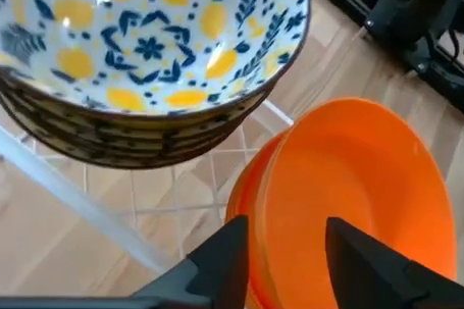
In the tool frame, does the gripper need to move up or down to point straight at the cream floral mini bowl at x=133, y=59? up
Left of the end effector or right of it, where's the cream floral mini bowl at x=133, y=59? left
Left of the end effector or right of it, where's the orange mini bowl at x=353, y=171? right
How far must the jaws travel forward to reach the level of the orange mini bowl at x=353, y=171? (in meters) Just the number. 0.084
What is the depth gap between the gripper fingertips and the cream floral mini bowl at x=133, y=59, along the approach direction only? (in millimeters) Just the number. 59
